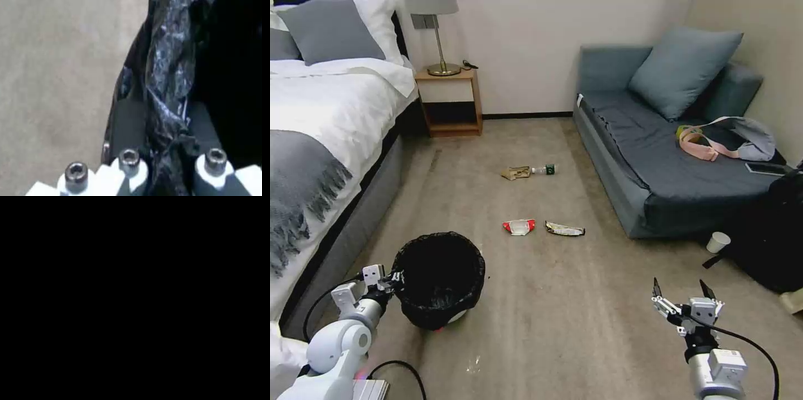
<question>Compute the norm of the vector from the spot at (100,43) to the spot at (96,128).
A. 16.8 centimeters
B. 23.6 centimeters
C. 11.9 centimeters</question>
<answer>A. 16.8 centimeters</answer>
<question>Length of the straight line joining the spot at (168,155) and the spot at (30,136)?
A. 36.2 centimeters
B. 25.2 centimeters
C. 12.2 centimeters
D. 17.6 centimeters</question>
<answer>A. 36.2 centimeters</answer>
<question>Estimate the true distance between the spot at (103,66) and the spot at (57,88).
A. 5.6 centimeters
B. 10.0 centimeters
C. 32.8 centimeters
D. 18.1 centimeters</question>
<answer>B. 10.0 centimeters</answer>
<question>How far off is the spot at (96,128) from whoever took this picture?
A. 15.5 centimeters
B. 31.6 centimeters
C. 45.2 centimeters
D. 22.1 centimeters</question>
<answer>C. 45.2 centimeters</answer>
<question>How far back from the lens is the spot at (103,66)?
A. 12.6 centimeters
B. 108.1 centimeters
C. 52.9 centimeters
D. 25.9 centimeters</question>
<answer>C. 52.9 centimeters</answer>
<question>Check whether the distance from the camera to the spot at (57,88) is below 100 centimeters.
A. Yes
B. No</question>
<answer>A. Yes</answer>
